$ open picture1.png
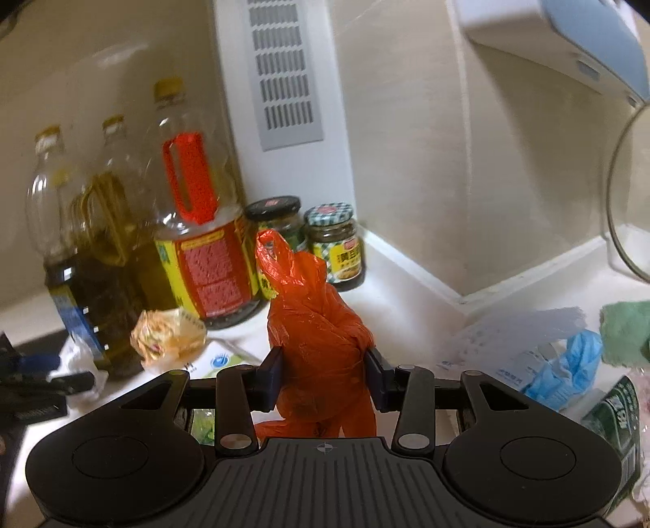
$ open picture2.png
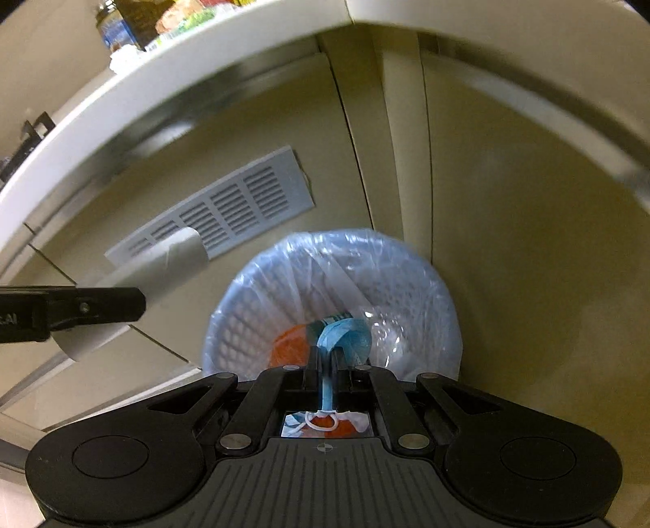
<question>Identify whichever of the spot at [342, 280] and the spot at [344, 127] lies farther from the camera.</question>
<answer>The spot at [342, 280]</answer>
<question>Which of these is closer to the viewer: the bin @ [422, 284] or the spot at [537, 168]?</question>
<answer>The spot at [537, 168]</answer>
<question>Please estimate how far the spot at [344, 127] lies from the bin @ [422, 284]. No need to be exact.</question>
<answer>7 inches</answer>
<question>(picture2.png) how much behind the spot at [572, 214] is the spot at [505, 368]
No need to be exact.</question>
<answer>6 inches</answer>
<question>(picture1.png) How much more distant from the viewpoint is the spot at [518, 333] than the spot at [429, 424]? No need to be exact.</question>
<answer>5 inches</answer>
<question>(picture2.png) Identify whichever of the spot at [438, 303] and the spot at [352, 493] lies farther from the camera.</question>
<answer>The spot at [438, 303]</answer>
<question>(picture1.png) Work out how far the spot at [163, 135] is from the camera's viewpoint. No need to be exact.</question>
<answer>10 inches</answer>
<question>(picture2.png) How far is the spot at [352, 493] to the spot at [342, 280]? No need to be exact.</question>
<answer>12 inches</answer>
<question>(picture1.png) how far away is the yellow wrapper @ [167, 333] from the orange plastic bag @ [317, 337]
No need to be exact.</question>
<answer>7 inches</answer>
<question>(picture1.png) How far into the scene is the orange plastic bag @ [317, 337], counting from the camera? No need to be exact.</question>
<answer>5 inches</answer>
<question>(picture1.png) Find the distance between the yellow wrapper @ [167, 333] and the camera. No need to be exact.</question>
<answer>10 inches</answer>
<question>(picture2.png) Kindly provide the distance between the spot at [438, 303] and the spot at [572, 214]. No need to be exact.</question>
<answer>6 inches</answer>
